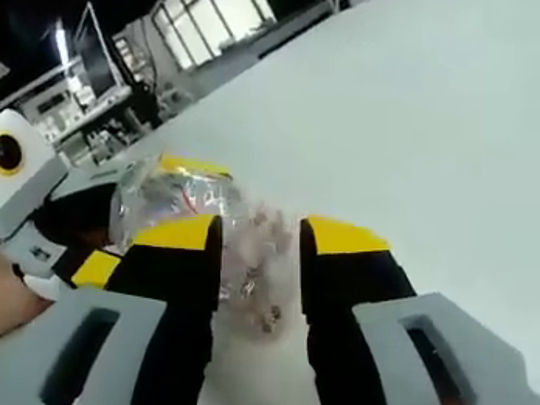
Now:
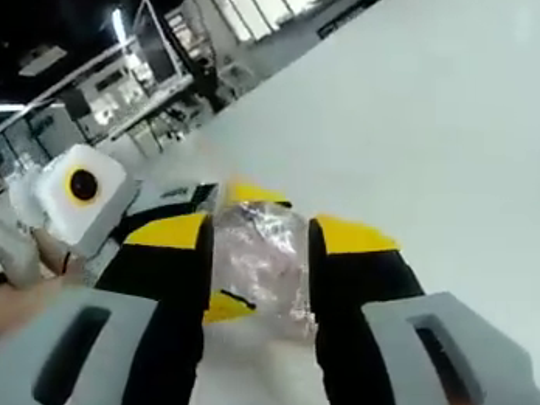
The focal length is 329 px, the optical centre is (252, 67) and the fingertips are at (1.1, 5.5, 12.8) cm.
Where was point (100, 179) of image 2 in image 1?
[25, 148]
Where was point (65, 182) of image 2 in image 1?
out of view
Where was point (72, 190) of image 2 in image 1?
out of view
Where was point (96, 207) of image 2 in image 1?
[19, 179]
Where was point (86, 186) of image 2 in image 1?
[9, 155]
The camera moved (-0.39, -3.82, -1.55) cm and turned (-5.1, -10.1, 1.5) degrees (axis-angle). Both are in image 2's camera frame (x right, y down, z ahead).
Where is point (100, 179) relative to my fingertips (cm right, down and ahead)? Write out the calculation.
Match in image 1: (25, 148)
Lens distortion: significant, but it mostly cancels in the depth
With the camera's turn undone = (25, 148) rotated by (5.1, 10.1, -1.5) degrees = (107, 116)
Disparity in y = 116 − 179 = -63 px
Pixels from centre = 116 − 67 = 49 px
Depth = (focal length × move down − pixels from centre × move ahead) ÷ disparity = (329 × (-3.82) − 49 × (-1.55)) ÷ (-63) = (-1256.78 − (-75.95)) ÷ (-63) = -1180.83 ÷ (-63) = 18.7 cm
Right of the camera ≈ -9.8 cm
Down from the camera ≈ 7.2 cm
Offset = (right, down, depth) − fingertips = (-9.8, 7.2, 18.7) − (1.1, 5.5, 12.8) = (-10.9, 1.7, 5.9) cm
Between the fingers? no
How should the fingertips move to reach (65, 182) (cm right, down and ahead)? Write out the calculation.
Match in image 1: out of view, so can't triangulate
Depth ≈ 18.1 cm
Right of the camera ≈ -12.2 cm
Down from the camera ≈ 7.5 cm
Offset = (right, down, depth) − fingertips = (-12.2, 7.5, 18.1) − (1.1, 5.5, 12.8) = (-13.3, 2.0, 5.3) cm
Between the fingers? no
